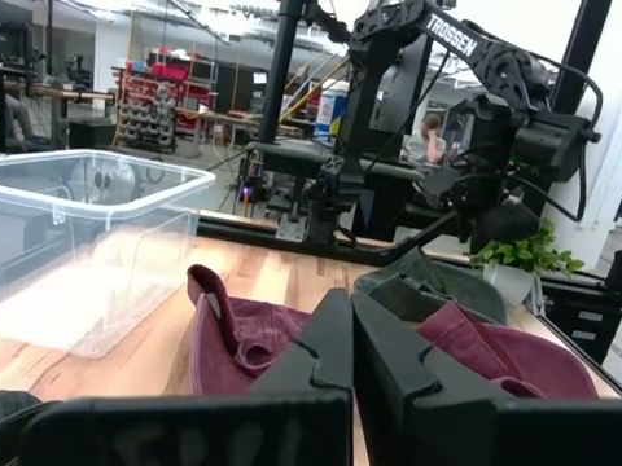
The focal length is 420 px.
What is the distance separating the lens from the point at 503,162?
1.818 feet

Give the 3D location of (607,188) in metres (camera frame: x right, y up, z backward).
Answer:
(2.446, 0.369, -3.405)

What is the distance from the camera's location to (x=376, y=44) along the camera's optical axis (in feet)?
2.163

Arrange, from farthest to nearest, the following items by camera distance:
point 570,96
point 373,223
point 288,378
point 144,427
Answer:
point 373,223 → point 570,96 → point 288,378 → point 144,427

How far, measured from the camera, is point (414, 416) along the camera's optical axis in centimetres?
5.9

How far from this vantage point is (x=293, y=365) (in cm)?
6.7

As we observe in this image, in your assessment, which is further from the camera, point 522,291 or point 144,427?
point 522,291

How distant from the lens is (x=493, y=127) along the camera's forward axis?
53.7 cm

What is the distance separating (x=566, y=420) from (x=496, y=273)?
28.46 inches

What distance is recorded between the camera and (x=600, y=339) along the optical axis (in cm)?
82.6

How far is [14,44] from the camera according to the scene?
3.101 m

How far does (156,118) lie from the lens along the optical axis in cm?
430.9

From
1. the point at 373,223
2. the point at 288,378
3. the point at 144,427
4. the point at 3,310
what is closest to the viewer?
the point at 144,427

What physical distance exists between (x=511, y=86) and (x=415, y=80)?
0.490m

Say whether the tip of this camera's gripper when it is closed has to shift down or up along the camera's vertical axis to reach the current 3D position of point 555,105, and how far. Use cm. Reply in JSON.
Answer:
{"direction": "up", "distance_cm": 22.9}

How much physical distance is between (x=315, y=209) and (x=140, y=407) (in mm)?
737

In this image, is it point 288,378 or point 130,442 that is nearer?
point 130,442

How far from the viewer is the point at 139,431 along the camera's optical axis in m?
0.036

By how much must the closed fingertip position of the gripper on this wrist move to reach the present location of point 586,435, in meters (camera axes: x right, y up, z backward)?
(0.013, 0.002, 0.073)

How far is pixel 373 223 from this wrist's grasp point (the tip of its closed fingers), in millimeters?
1069

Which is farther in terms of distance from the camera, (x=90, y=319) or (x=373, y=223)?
(x=373, y=223)

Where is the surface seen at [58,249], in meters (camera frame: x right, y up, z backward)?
(-0.223, -0.014, -0.372)

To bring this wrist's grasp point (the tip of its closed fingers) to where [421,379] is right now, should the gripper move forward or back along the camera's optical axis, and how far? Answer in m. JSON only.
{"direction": "back", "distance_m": 0.047}

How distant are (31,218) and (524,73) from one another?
21.84 inches

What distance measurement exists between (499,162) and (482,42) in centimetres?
15.8

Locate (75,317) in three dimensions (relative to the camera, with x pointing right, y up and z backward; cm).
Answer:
(-22.1, -8.0, -39.4)

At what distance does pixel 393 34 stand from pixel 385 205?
560 millimetres
